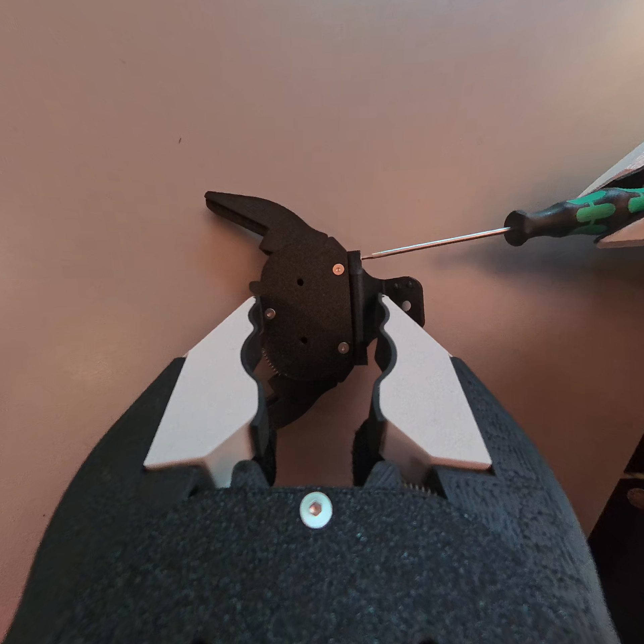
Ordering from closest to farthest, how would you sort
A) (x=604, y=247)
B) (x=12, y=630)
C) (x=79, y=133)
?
(x=12, y=630), (x=604, y=247), (x=79, y=133)

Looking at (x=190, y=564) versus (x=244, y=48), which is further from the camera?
(x=244, y=48)

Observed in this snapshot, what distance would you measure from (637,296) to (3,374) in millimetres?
401

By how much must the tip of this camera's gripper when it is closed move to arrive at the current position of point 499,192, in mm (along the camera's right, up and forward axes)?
(117, 71, 26)

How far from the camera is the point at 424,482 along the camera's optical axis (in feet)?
0.216

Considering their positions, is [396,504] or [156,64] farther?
[156,64]

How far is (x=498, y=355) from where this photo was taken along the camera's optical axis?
0.178 metres

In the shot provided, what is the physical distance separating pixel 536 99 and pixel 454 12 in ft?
0.254

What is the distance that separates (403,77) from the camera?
0.567 feet

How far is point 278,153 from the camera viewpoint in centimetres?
16.6

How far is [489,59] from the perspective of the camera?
17.7 centimetres

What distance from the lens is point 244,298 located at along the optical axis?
0.164 metres

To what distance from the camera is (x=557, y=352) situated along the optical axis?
18.2 cm

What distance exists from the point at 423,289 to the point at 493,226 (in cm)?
7.3

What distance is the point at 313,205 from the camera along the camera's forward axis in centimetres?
16.8

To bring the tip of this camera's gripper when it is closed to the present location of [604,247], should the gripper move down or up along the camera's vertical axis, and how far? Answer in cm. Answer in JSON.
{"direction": "up", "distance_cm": 2.3}

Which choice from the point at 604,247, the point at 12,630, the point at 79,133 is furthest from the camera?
the point at 79,133

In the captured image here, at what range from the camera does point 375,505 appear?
50mm

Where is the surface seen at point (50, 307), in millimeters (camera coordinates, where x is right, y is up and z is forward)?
(-155, 8, 155)

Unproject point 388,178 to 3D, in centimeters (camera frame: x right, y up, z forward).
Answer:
(4.2, 9.2, 17.2)

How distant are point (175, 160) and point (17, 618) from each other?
0.623 feet

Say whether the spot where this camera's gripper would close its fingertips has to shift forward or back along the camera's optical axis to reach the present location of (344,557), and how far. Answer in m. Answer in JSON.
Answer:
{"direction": "back", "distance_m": 0.109}

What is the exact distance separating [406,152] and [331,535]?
200 mm

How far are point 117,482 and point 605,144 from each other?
0.311 meters

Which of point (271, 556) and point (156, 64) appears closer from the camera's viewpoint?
point (271, 556)

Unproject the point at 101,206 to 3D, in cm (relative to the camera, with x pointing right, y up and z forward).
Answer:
(-12.8, 6.7, 15.7)

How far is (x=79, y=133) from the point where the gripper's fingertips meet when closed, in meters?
0.169
